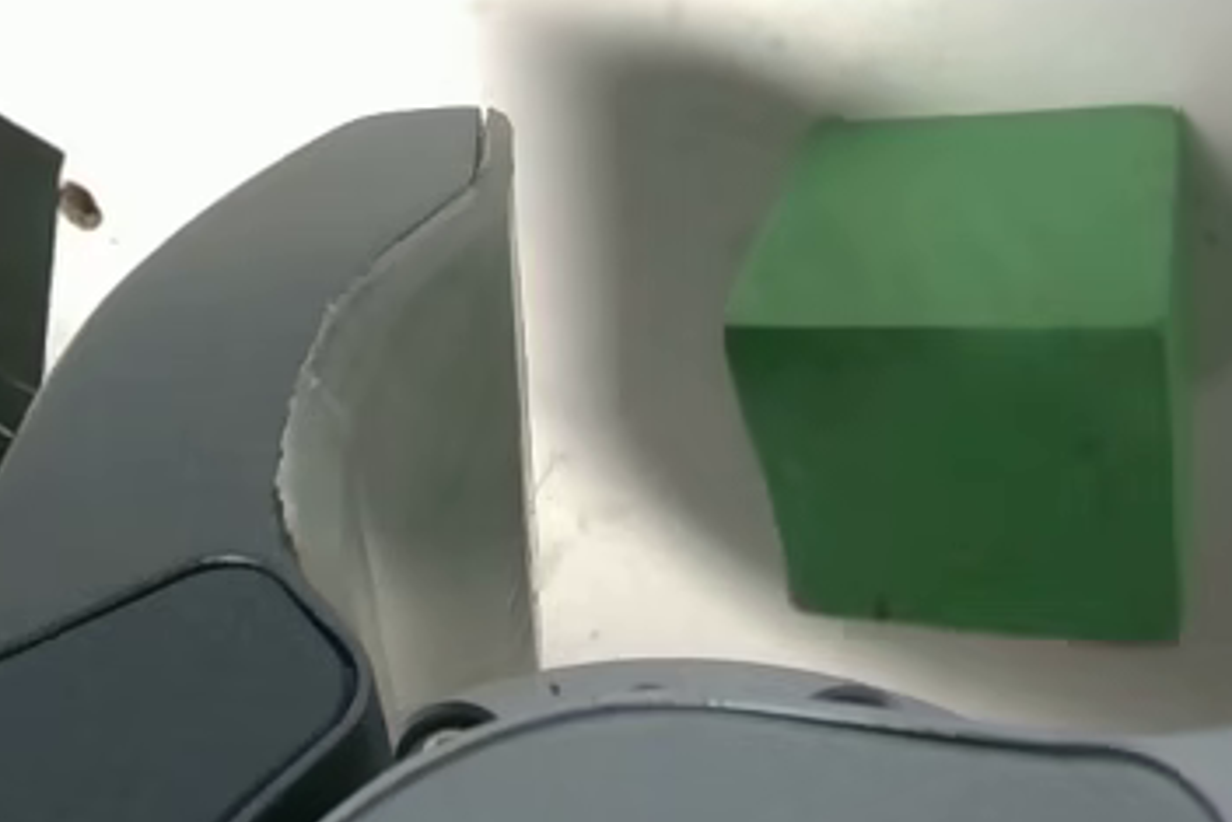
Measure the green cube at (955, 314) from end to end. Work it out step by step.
Actual size ~ 5.4 cm
Endpoints: (951, 120), (963, 627)
Size in pixels = sqrt((963 - 951)**2 + (627 - 120)**2) = 507 px
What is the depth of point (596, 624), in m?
0.23
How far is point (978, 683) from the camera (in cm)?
20.5
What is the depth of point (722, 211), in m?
0.17
